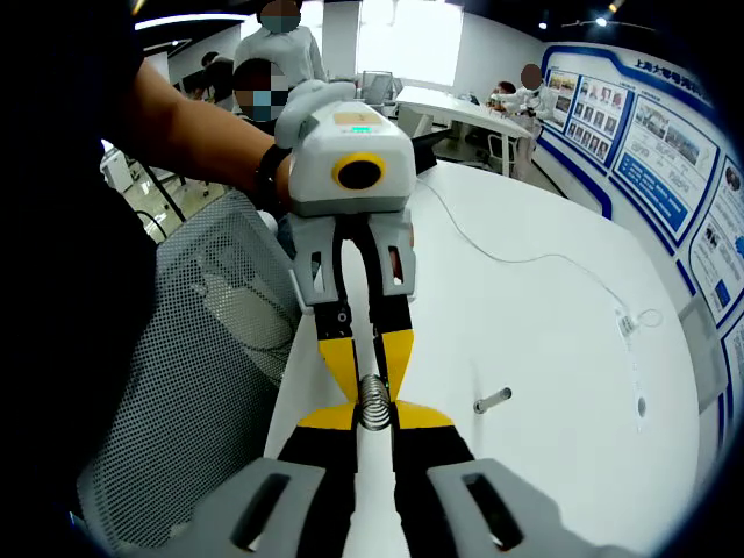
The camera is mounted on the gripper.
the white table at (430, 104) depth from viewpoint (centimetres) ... 156.4
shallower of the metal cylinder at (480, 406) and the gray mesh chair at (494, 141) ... metal cylinder
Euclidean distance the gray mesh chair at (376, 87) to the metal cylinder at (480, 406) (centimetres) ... 285.0
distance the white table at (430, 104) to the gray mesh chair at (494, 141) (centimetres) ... 70.1
